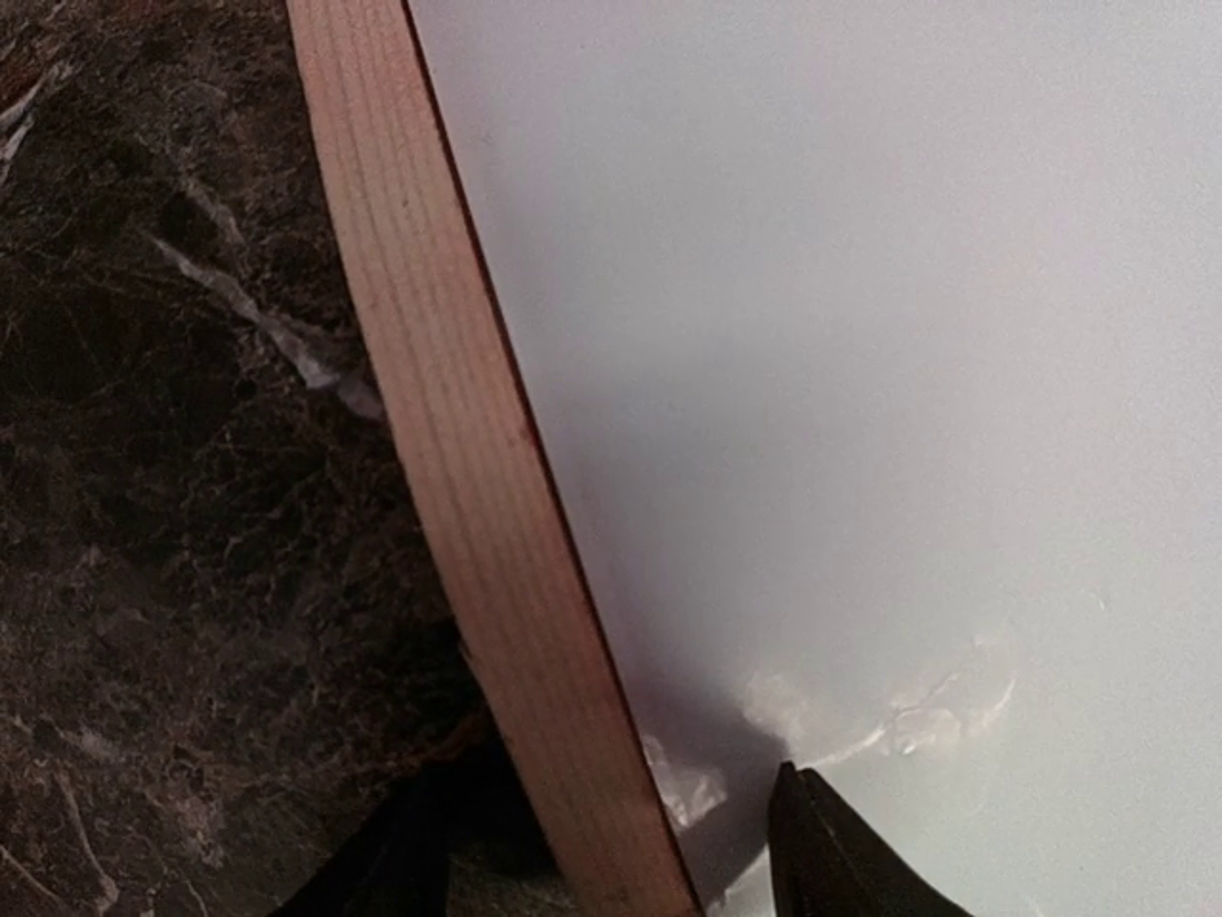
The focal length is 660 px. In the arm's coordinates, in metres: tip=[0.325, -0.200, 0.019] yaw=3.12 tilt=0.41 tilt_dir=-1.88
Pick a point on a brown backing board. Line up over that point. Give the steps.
Brown backing board: pixel (430, 323)
Where the gripper would land: (610, 808)
Gap right in the picture ≈ -0.021 m
Gap up in the picture ≈ 0.071 m
Picture right, in the arm's axes = (cos(yaw), sin(yaw)) = (cos(3.12), sin(3.12)) = (-1.000, 0.022)
Picture up, in the arm's axes = (-sin(yaw), cos(yaw)) = (-0.022, -1.000)
Move = gap right × picture right + gap up × picture up = -0.021 × (-1.000, 0.022) + 0.071 × (-0.022, -1.000) = (0.019, -0.071) m
Goal = tip + move = (0.325, -0.200) + (0.019, -0.071) = (0.344, -0.271) m
Length of the move = √(0.019² + (-0.071)²) = 0.073 m
Lined up already (within 0.02 m)? 0.073 ≥ 0.02, so no
